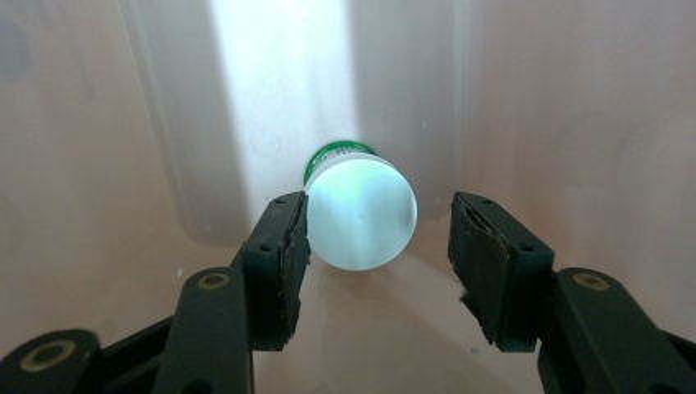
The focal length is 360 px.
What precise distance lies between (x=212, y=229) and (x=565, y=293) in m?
0.154

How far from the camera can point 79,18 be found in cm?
14.3

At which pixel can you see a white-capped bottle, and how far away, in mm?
(363, 212), 94 mm

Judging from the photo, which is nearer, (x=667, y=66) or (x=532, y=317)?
(x=532, y=317)

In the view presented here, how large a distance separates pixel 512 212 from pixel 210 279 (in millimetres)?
167

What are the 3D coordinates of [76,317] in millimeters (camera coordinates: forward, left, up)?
(183, 140, -63)

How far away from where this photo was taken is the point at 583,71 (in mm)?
170

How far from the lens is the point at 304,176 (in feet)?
0.559

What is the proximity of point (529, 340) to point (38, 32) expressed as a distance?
0.201 metres

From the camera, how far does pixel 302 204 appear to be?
0.097 m

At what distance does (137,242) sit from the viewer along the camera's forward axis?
0.568 feet

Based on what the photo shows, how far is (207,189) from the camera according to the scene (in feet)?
0.555

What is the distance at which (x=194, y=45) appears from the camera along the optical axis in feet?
0.492

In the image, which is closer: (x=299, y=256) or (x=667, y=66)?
(x=299, y=256)

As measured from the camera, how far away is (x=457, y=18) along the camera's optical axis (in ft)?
0.512

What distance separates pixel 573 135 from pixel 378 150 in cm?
10.1

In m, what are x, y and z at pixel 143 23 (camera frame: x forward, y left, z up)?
(0.146, 0.084, 0.071)

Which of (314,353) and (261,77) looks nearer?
(261,77)
